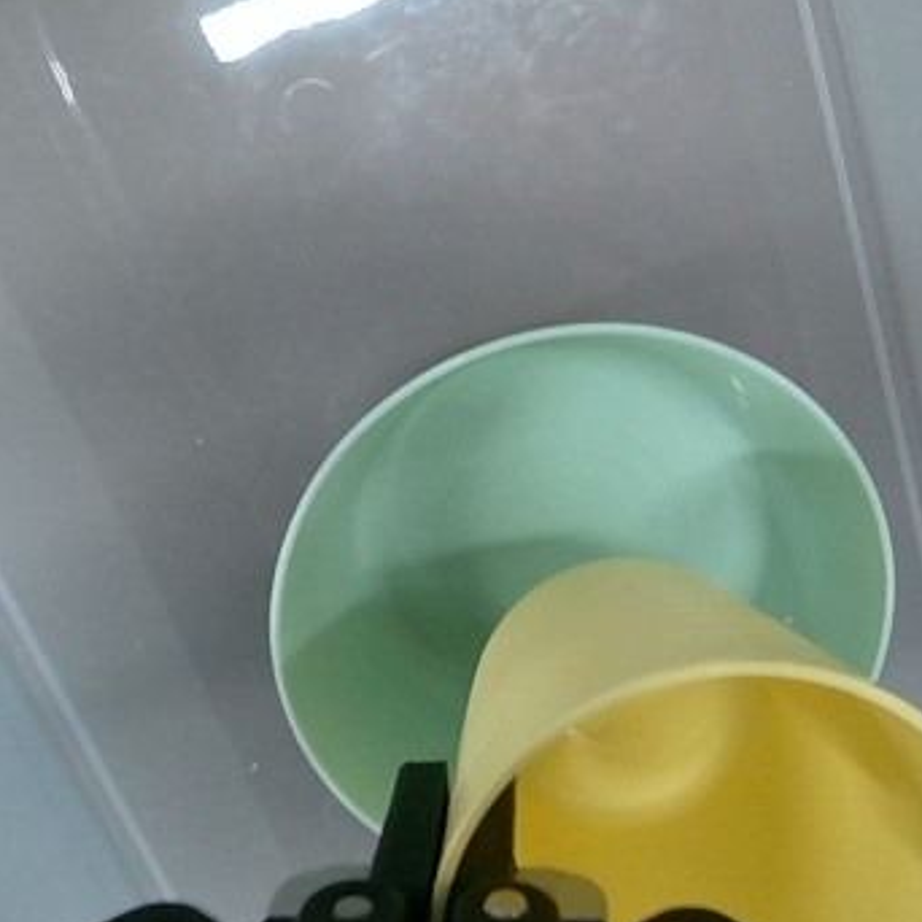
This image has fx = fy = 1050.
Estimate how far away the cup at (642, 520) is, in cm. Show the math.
Real span ≈ 12.4 cm
Edges: (269, 634), (857, 456)
Apparent span = sqrt((857 - 269)^2 + (634 - 456)^2) = 614 px
Distance from the camera = focal length * real span / apparent span = 1050 * 12.4 / 614 = 21.2 cm
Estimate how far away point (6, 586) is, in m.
0.233
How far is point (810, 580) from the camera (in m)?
0.232
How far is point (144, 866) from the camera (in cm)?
25.7
